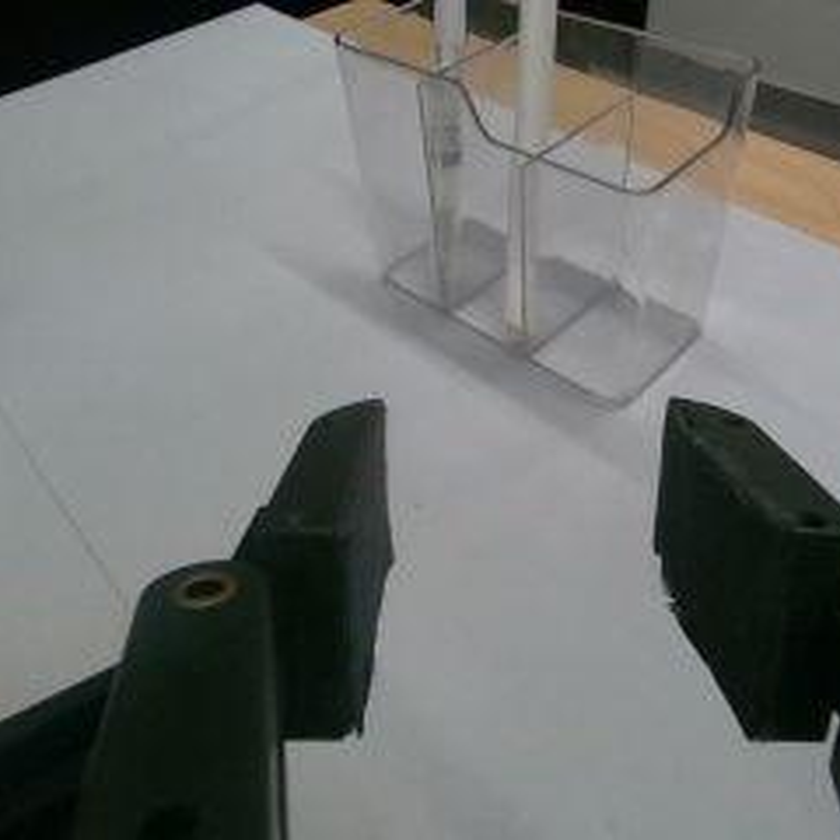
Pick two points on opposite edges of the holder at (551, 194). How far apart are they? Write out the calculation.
Actual size ≈ 13.3 cm
Edges: (359, 153), (721, 236)
Size in pixels = √((721 − 359)² + (236 − 153)²) = 371 px
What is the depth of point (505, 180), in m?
0.233
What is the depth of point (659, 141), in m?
0.256
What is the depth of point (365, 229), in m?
0.354
